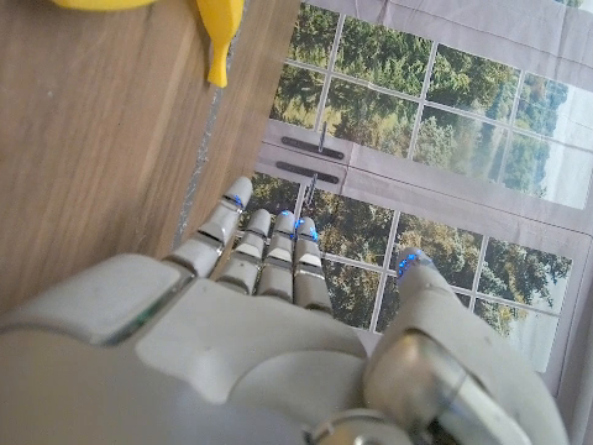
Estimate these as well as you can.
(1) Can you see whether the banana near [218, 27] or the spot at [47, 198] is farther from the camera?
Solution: banana near [218, 27]
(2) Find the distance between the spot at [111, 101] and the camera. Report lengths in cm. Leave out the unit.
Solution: 15.3
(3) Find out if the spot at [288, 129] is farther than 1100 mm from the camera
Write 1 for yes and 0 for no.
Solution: 0
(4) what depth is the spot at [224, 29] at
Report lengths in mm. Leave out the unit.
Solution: 212
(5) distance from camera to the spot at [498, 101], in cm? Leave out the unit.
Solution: 55.6
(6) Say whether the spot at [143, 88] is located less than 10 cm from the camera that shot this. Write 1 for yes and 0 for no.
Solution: 0
